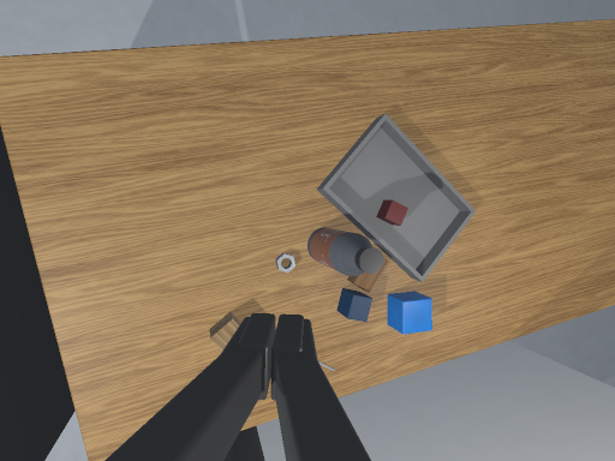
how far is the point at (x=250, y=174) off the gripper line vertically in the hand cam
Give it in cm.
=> Up by 4.2 centimetres
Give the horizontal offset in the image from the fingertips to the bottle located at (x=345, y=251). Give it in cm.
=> Right by 4.9 centimetres
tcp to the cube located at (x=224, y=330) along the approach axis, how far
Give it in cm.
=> 36.2 centimetres
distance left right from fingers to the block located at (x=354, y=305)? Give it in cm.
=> Right by 7.2 centimetres
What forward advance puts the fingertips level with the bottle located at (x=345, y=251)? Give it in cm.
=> 32.4 centimetres
